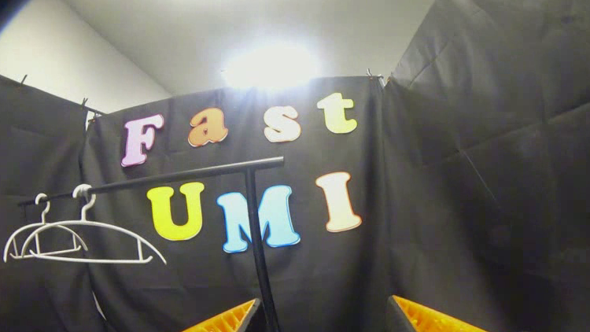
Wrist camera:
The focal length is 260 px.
The estimated depth of pixel (175, 228) from the camera is 46.8 inches.
The estimated depth of the rail post seen at (263, 275) from the camera is 14.8 inches.
The estimated depth of pixel (402, 182) from the camera is 44.3 inches.
The estimated depth of pixel (360, 113) from the camera is 56.3 inches.
The estimated depth of pixel (450, 123) from the camera is 27.6 inches.
The estimated depth of pixel (374, 139) from the camera is 53.2 inches.
